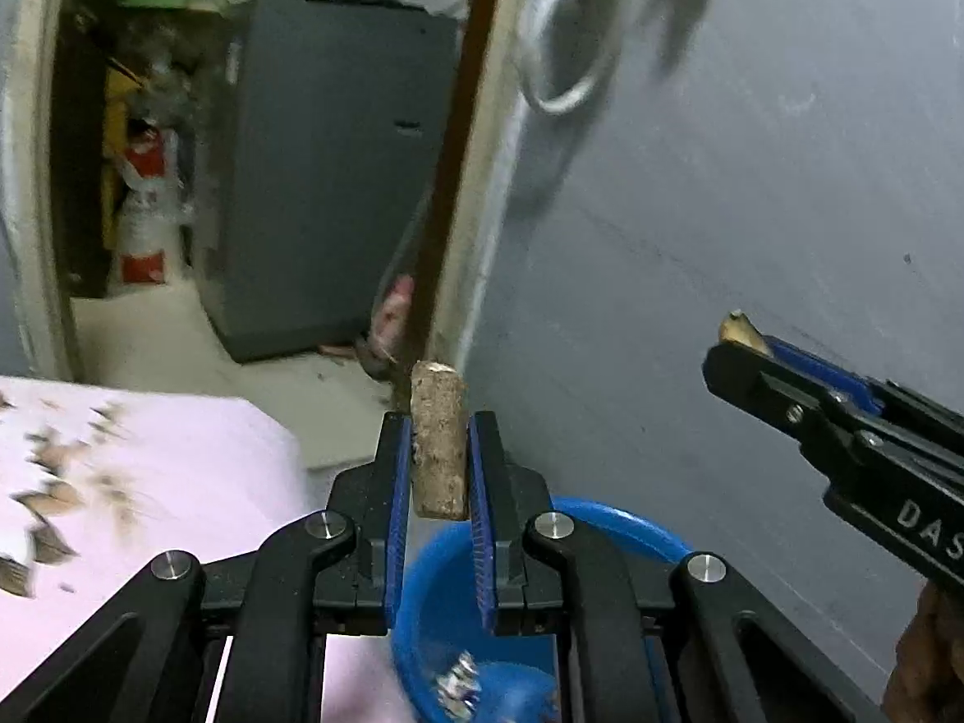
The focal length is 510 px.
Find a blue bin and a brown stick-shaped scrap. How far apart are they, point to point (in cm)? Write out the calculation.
Blue bin: at (497, 666), depth ~ 47.7 cm
Brown stick-shaped scrap: at (437, 440), depth ~ 12.1 cm
Offset across the image ~ 40.5 cm
Depth offset = 47.7 - 12.1 = 35.6 cm
Distance = sqrt(offset across the image**2 + depth offset**2) = sqrt(40.5**2 + 35.6**2) = 53.9 cm
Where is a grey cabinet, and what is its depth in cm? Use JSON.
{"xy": [324, 173], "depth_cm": 105.4}
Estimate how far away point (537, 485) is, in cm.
9.4
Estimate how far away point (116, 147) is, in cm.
122.3
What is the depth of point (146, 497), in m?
0.22
